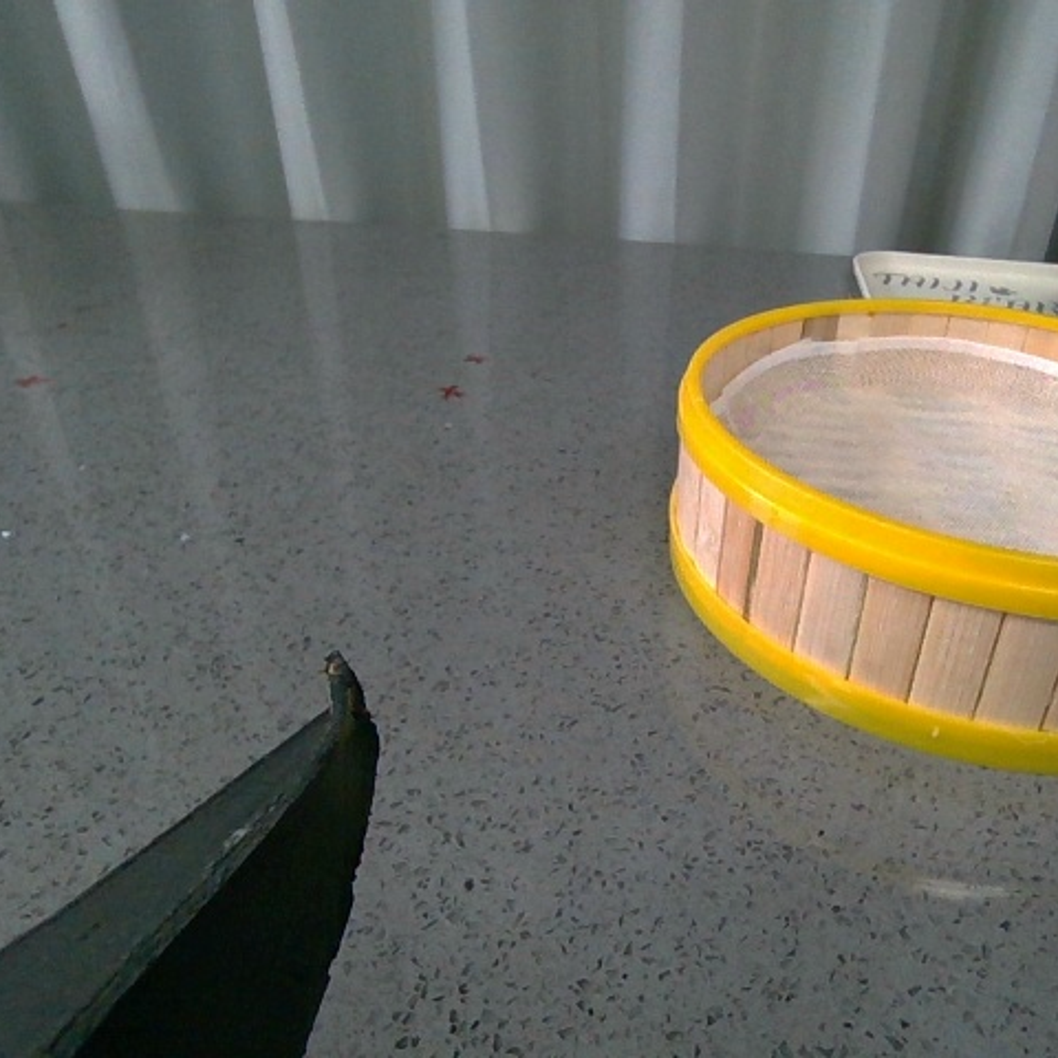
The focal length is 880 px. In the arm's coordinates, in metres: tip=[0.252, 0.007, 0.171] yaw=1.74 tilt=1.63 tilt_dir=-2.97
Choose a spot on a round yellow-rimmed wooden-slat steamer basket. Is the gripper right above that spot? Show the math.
Round yellow-rimmed wooden-slat steamer basket: at (977, 651)
Spot straight below the gripper: below the image
Error right in the image ~ 0.076 m
Error up in the image ~ 0.109 m
Image right, in the arm's axes = (cos(yaw), sin(yaw)) = (cos(1.74), sin(1.74)) = (-0.168, 0.986)
Image up, in the arm's axes = (-sin(yaw), cos(yaw)) = (-0.986, -0.168)
Move = error right * image right + error up * image up = 0.076 * (-0.168, 0.986) + 0.109 * (-0.986, -0.168) = (-0.120, 0.057) m
New position = tip + move = (0.252, 0.007) + (-0.120, 0.057) = (0.132, 0.064) m
Length of the move = sqrt((-0.120)**2 + 0.057**2) = 0.133 m
Lined up (within 0.02 m)? 0.133 >= 0.02, so no
